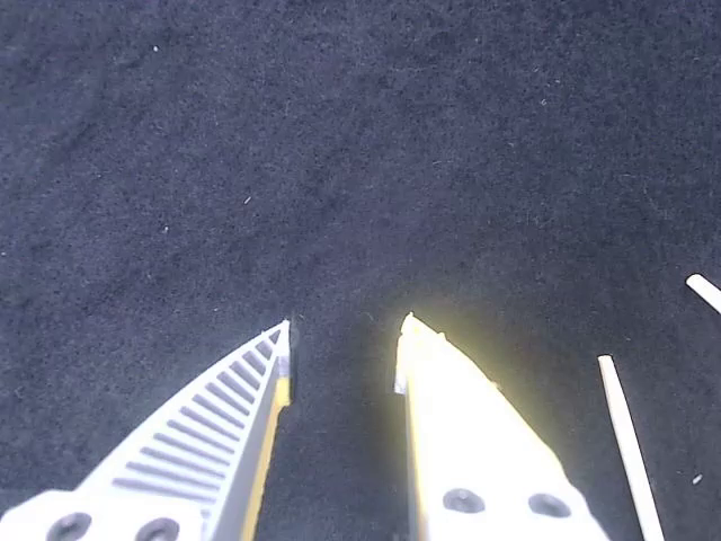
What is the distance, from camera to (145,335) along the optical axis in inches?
6.16

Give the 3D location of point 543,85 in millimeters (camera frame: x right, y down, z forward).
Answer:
(64, -58, 168)

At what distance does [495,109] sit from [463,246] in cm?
4.5

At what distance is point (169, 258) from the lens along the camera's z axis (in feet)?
0.517

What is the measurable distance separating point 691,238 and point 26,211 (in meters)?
0.212

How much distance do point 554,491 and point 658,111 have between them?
14.5 cm

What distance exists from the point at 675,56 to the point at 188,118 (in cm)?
16.1

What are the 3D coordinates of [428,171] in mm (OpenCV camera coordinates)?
(26, -29, 164)

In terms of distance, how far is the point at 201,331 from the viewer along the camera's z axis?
15.7 centimetres

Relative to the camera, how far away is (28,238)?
0.155 m

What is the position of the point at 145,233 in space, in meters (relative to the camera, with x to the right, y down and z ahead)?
(-0.062, -0.009, 0.157)

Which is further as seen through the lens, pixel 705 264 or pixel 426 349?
pixel 705 264

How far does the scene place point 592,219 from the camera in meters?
0.168

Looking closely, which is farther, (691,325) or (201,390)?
(691,325)

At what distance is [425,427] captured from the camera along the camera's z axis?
9.5 cm

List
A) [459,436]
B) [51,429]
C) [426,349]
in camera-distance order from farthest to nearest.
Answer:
1. [51,429]
2. [426,349]
3. [459,436]

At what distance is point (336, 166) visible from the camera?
162 millimetres

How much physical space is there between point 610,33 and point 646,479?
0.147 meters

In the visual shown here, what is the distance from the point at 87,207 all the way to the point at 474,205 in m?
0.120

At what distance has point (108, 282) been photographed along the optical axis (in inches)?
6.15

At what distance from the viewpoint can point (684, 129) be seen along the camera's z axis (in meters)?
0.171

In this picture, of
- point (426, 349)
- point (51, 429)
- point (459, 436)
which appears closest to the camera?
point (459, 436)

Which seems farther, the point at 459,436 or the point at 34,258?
the point at 34,258
